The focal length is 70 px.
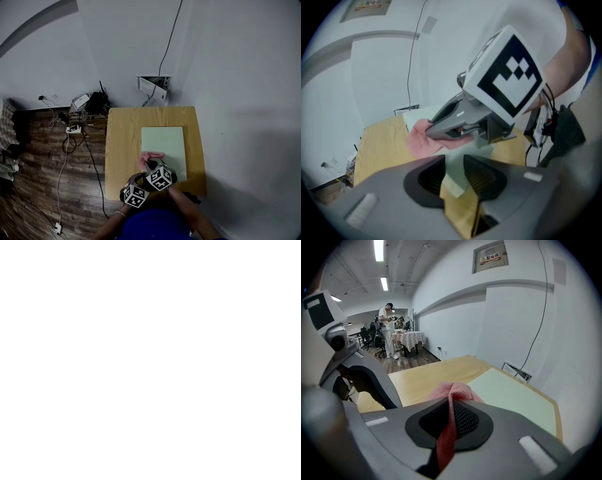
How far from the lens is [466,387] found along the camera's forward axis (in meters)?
0.12

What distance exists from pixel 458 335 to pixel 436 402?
1.20 meters

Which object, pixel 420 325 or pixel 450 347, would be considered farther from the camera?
pixel 420 325

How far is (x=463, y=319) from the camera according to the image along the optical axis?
100.4 cm

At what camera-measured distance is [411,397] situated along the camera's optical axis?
0.562 ft

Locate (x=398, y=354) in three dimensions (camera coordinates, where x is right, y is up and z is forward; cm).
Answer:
(-171.7, 24.3, 202.2)

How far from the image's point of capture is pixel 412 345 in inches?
71.82

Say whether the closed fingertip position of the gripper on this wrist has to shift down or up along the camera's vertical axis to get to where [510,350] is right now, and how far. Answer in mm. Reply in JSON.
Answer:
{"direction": "up", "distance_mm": 160}

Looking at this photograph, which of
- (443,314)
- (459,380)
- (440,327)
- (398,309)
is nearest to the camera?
(459,380)

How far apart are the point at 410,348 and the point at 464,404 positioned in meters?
2.11

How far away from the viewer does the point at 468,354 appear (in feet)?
3.56

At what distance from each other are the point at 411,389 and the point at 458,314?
1249 mm

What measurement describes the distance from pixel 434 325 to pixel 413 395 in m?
1.92

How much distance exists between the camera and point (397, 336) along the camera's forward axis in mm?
1563

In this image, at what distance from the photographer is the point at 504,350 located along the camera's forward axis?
0.58 meters

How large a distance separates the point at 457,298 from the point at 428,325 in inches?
53.80

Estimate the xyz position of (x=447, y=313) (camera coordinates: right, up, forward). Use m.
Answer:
(-0.056, 0.962, 1.237)

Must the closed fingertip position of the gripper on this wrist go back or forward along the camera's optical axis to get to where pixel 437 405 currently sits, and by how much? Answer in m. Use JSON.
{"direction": "back", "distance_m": 0.028}

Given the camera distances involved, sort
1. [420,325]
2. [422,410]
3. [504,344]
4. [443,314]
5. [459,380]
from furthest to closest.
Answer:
[420,325] > [443,314] > [504,344] > [459,380] > [422,410]

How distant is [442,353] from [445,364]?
140.0cm

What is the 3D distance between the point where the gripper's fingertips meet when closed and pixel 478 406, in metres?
0.05

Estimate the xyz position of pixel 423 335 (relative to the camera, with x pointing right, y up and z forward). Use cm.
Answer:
(-84.0, 80.7, 199.2)

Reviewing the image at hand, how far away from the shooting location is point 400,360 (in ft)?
6.10

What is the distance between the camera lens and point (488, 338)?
681mm

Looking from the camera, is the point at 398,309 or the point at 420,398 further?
the point at 398,309

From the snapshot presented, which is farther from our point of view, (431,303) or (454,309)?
(431,303)

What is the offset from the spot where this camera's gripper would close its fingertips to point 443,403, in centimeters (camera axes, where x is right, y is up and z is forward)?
(-0.2, -0.3, -2.0)
